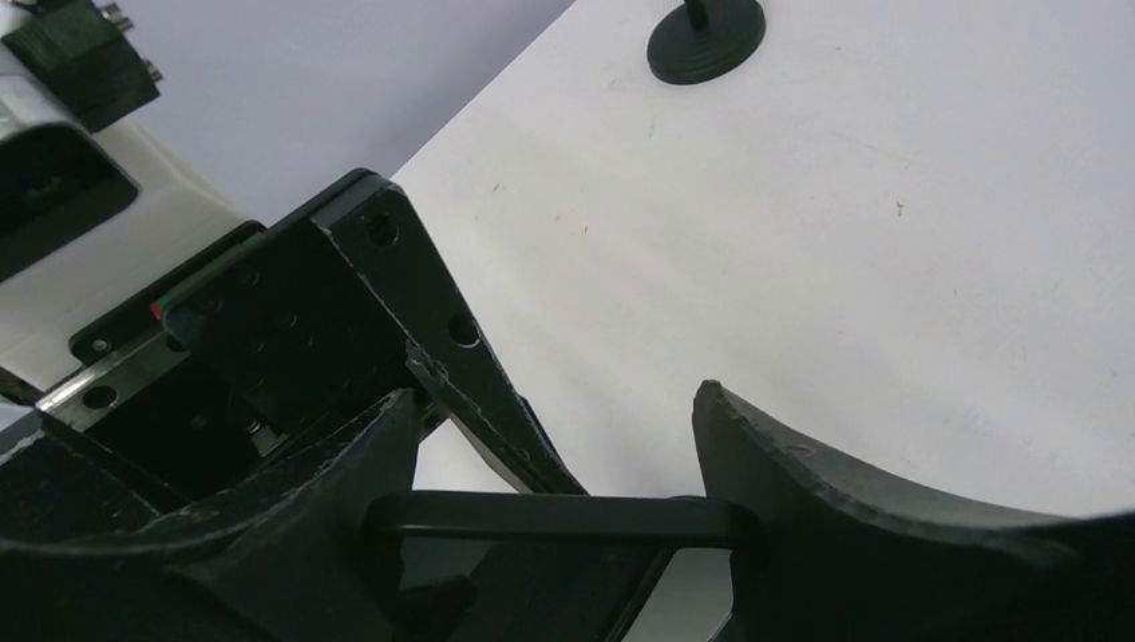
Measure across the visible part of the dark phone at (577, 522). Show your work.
True span ≈ 6.8 cm
Edge pixels: (366, 517), (762, 528)
Span in the image = √((762 - 366)² + (528 - 517)²) = 396 px
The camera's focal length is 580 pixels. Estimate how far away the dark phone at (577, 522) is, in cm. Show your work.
Depth = focal length · true span / span in the image = 580 · 6.8 / 396 = 10.0 cm
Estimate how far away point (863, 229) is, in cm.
37.6
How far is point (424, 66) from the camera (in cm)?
68.2
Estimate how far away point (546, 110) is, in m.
0.59
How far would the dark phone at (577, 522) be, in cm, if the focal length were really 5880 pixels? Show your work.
Depth = focal length · true span / span in the image = 5880 · 6.8 / 396 = 101.0 cm
